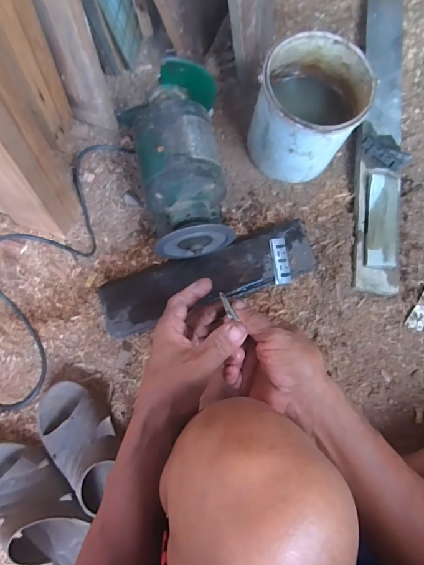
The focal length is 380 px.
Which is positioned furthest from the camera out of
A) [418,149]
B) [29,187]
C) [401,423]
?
[418,149]

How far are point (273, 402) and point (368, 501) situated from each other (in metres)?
0.12

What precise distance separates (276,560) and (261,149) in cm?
63.0

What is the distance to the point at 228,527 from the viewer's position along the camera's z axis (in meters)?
0.21

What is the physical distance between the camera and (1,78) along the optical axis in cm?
44.7

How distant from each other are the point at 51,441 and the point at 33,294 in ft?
0.84

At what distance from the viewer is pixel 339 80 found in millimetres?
674

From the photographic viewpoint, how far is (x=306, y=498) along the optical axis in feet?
0.69

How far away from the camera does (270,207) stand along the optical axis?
28.88 inches

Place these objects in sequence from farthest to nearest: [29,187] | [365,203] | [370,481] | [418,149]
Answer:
[418,149]
[365,203]
[29,187]
[370,481]

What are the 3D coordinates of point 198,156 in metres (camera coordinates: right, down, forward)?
(-0.019, -0.183, 0.549)

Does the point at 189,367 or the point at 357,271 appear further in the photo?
the point at 357,271

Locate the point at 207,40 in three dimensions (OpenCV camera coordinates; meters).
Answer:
(-0.010, -0.503, 0.789)

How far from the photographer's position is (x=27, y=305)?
68.9cm

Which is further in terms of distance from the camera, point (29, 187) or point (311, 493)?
point (29, 187)

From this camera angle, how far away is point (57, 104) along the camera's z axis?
2.289 ft

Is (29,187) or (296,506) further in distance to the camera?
(29,187)

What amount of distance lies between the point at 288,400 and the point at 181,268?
0.35 meters

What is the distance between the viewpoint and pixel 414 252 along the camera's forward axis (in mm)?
719

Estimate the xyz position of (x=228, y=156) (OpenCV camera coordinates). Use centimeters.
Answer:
(3.2, -25.1, 75.3)

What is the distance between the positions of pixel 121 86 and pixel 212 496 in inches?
32.07

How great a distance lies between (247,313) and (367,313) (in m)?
0.37

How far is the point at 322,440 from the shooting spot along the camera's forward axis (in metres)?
0.36
